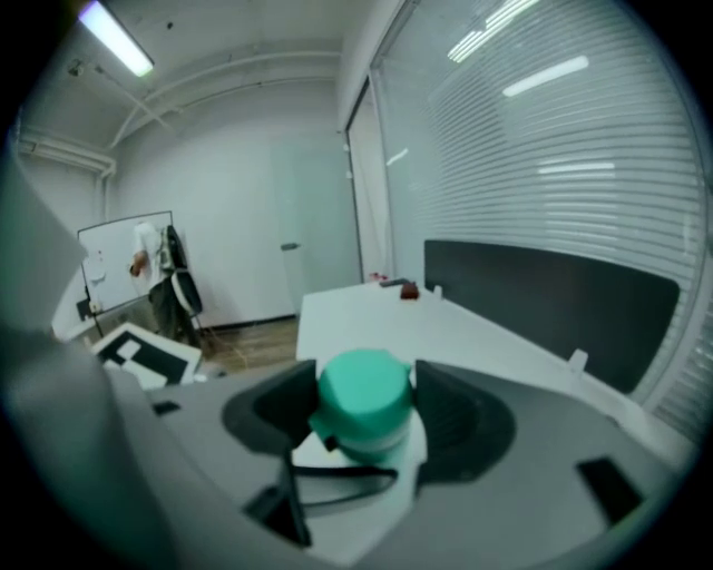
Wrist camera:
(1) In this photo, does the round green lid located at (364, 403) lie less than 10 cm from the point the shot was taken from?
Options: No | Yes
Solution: Yes
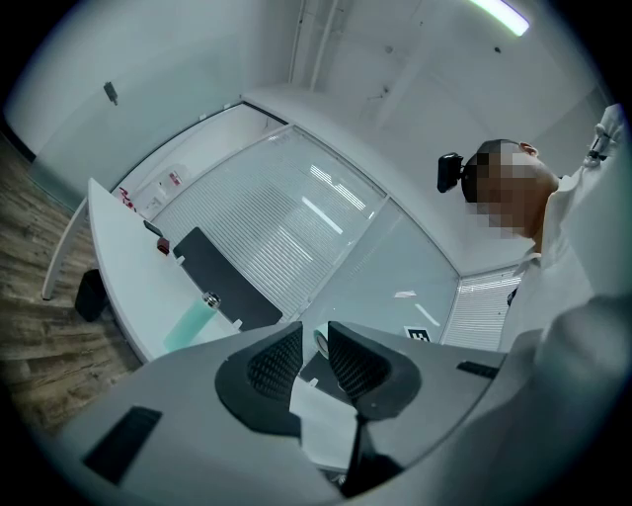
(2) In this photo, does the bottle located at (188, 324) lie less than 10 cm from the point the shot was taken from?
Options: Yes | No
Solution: No
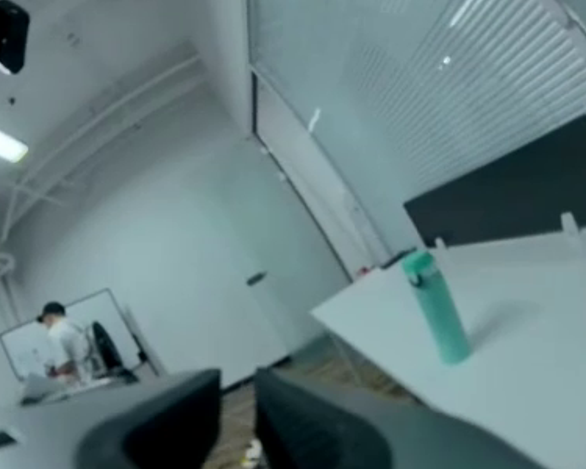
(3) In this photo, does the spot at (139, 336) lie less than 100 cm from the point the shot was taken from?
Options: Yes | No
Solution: No
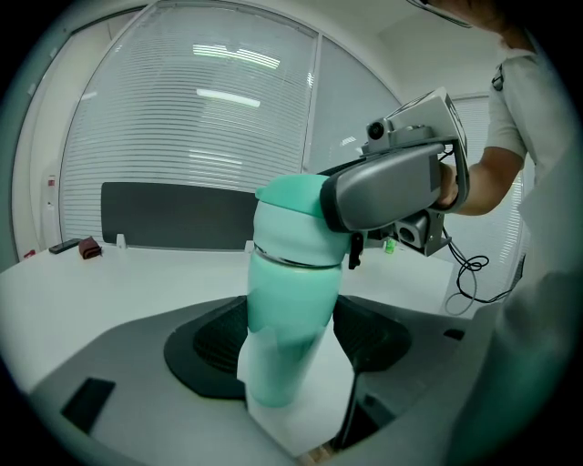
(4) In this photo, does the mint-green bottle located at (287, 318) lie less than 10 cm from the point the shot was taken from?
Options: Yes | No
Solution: Yes
